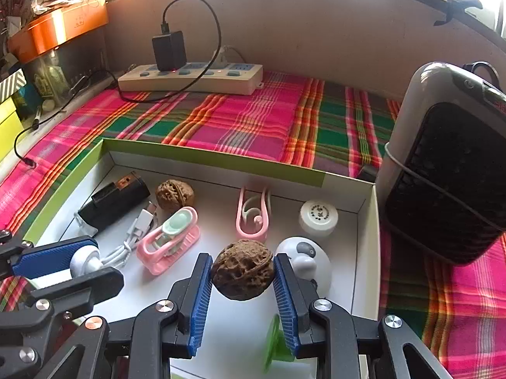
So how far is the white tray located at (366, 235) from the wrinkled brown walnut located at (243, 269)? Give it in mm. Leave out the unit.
92
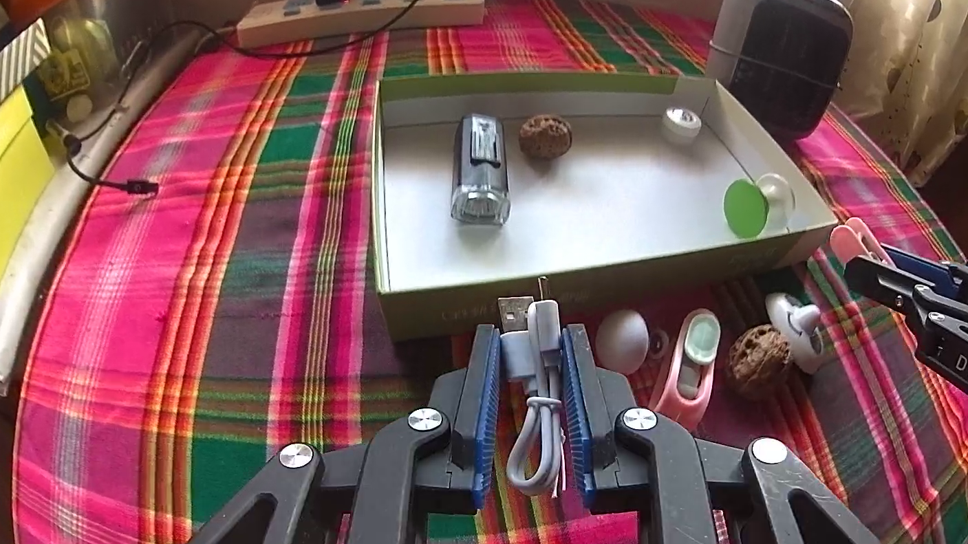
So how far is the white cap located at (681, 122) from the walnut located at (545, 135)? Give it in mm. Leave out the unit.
100
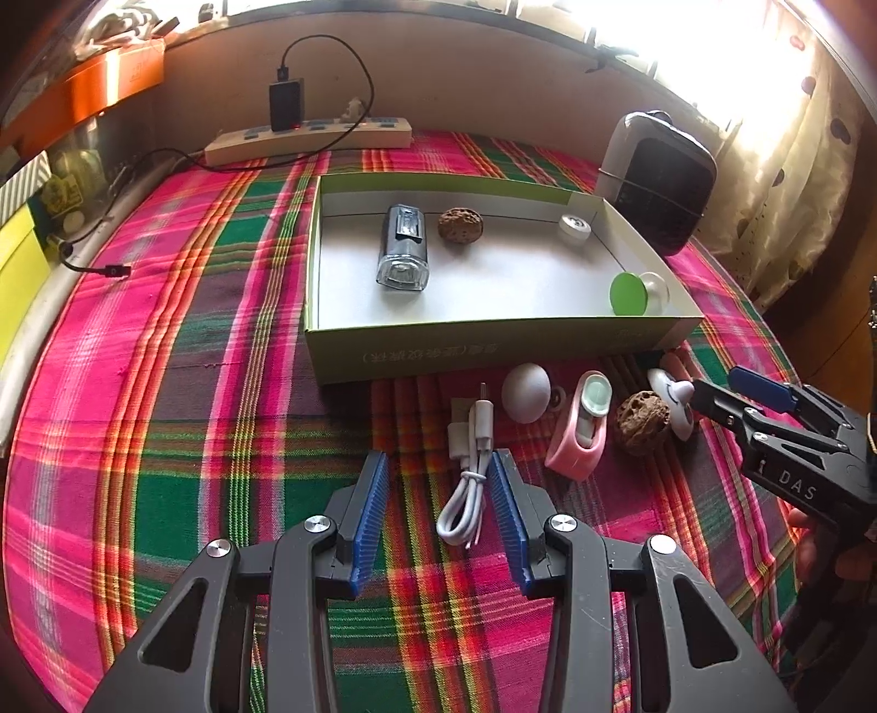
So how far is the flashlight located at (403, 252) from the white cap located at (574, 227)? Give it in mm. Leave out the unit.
147
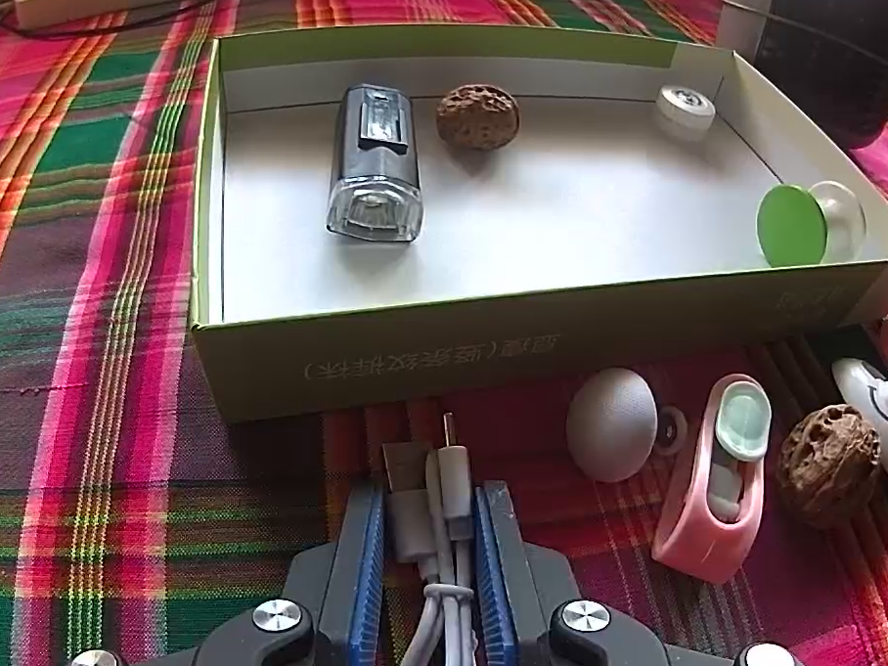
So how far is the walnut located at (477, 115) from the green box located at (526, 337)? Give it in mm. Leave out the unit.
101
